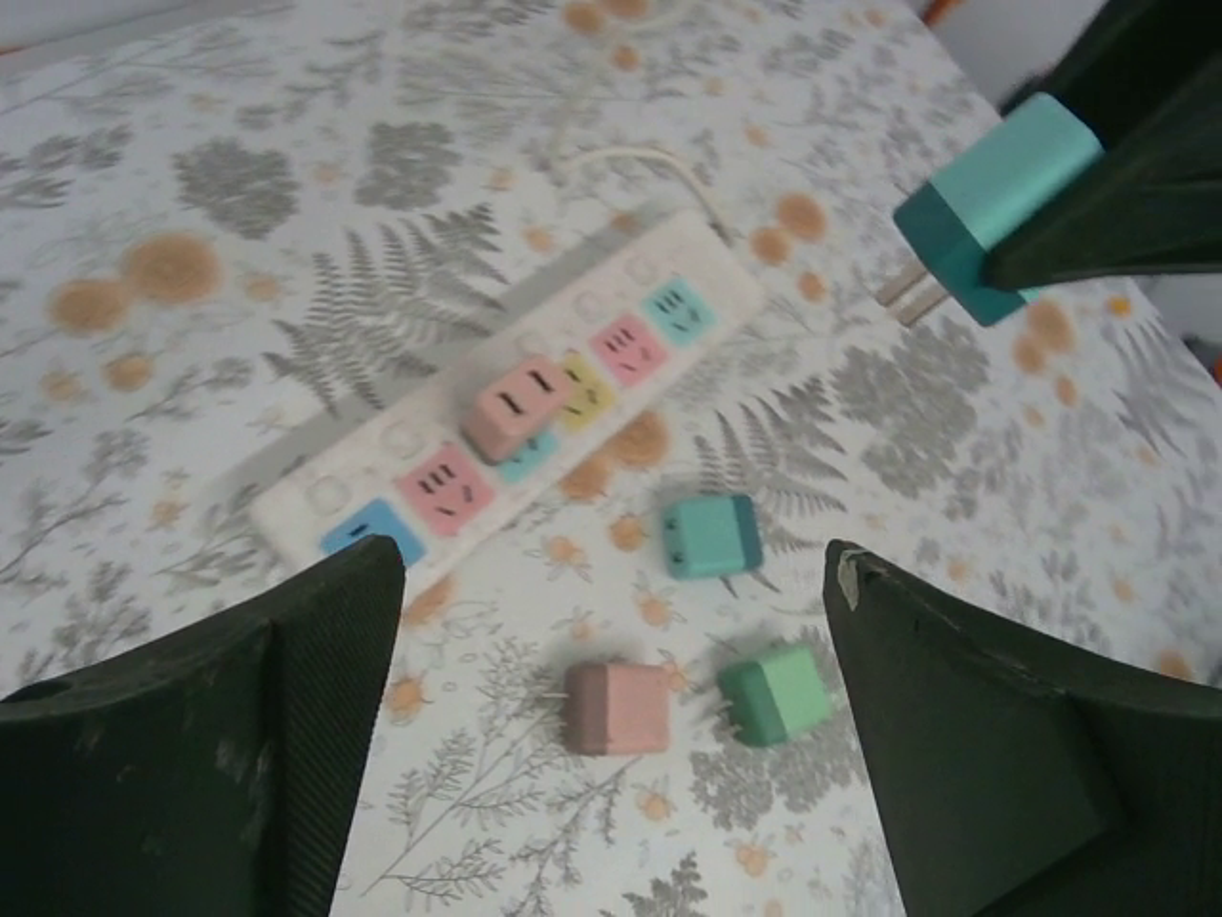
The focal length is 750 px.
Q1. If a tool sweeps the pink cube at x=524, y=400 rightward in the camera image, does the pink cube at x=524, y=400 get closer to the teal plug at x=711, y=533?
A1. yes

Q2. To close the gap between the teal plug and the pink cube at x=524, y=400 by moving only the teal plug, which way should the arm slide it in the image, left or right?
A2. left

